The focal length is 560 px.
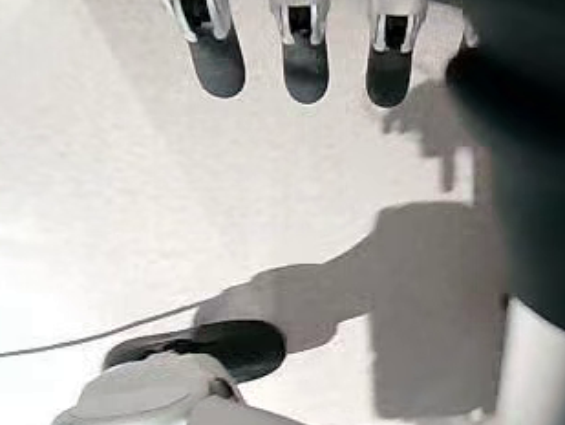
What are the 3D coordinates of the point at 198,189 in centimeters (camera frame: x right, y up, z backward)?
(-10.8, 2.9, -75.2)

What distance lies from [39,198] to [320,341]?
15.06 inches

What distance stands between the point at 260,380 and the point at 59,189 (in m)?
0.34

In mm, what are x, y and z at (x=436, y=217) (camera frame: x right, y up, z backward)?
(225, -6, -794)

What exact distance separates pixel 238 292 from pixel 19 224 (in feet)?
0.87

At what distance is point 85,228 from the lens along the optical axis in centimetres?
65.4

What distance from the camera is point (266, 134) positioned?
77.5 centimetres

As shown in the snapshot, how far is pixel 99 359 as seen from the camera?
623 mm

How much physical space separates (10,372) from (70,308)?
0.09m

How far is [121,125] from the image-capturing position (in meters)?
0.74

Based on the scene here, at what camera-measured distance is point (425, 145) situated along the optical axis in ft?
2.63

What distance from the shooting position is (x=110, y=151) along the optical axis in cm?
73.7

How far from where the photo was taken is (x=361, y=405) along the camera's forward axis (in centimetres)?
74.7

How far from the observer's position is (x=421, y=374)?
2.499 feet

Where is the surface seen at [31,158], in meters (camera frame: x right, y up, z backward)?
(-0.269, 0.057, -0.650)

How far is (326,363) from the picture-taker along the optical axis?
0.75 meters

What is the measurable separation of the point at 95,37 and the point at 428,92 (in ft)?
1.47

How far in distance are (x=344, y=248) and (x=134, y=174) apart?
291 millimetres
